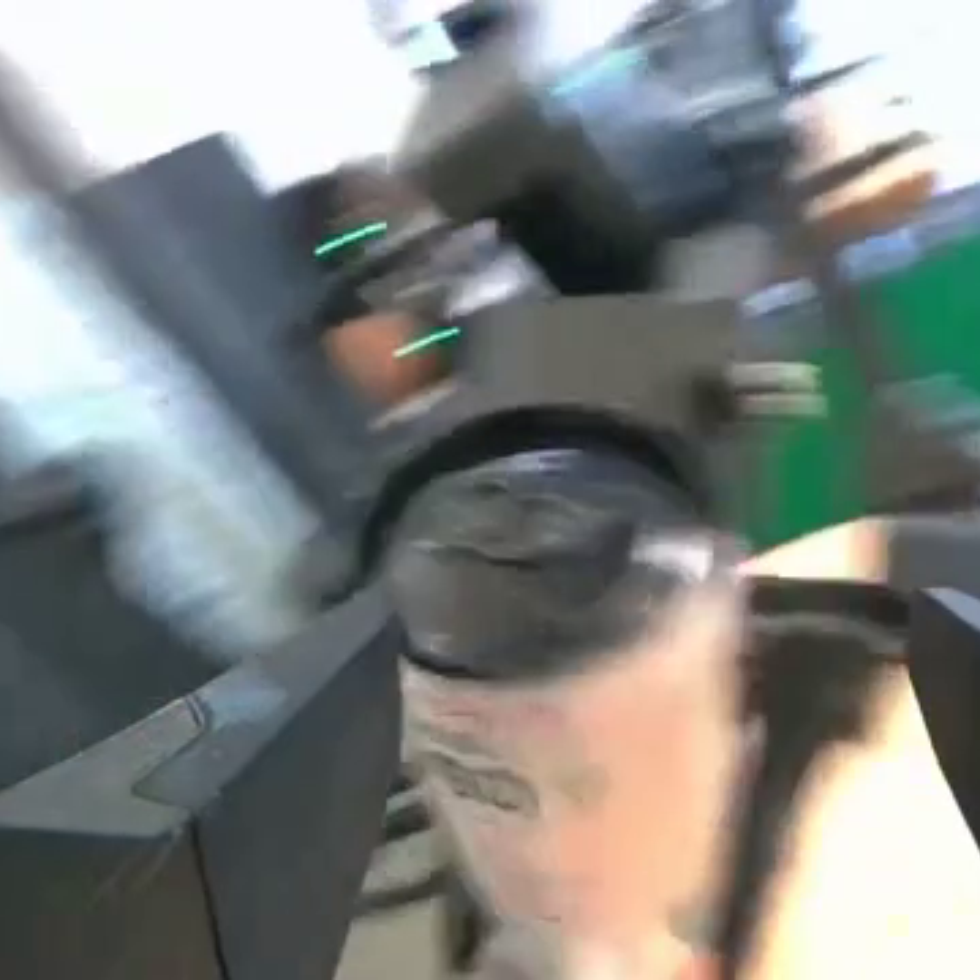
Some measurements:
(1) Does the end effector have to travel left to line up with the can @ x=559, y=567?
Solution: Yes
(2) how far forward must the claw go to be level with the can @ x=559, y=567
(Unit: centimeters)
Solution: About 4.1 centimeters
